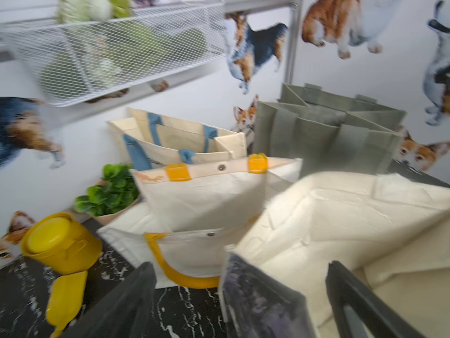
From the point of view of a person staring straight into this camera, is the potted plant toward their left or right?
Right
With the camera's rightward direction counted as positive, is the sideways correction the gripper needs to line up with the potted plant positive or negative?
Negative
